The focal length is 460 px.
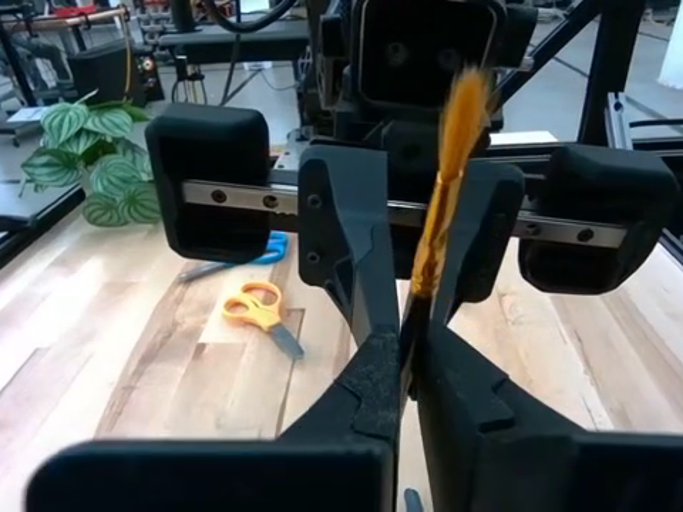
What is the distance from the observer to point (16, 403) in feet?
1.165

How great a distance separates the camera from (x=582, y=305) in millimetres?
393

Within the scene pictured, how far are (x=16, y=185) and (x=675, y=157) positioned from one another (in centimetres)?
378.0

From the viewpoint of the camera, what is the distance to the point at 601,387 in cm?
31.8

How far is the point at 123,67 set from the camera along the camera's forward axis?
405.1 cm

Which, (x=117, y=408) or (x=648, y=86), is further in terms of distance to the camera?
(x=648, y=86)

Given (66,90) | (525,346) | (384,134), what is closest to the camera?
(384,134)

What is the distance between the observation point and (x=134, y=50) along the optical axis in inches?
160.04

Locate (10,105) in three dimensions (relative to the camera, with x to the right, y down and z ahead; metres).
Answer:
(-2.871, -1.303, 4.081)

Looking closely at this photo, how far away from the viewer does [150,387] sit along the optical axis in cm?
35.7

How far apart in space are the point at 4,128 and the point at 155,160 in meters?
4.582

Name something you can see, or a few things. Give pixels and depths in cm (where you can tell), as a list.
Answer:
- wooden table (56, 384): 36.7 cm
- thin brush (444, 179)
- leafy plant (91, 162): 57.4 cm

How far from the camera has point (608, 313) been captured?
0.381 m

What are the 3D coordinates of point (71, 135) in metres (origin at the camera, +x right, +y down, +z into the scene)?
(-0.325, -0.145, 0.565)

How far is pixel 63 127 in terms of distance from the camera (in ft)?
1.860

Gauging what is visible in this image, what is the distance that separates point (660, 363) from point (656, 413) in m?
0.052

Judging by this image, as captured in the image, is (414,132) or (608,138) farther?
(608,138)

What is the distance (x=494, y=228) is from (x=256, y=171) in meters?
0.089
